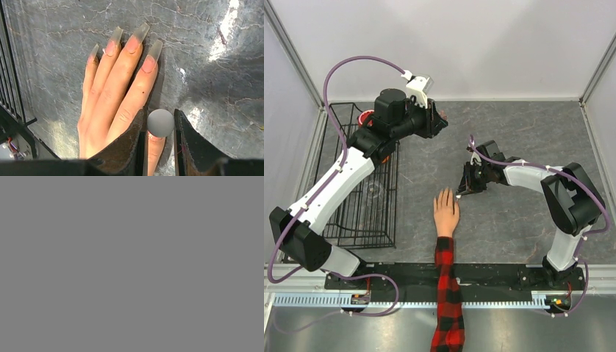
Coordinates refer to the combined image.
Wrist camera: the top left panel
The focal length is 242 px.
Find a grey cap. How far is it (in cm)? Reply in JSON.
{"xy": [161, 121], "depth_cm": 13.1}
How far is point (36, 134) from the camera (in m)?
0.385
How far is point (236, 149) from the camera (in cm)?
15.4
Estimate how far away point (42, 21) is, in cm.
23.5
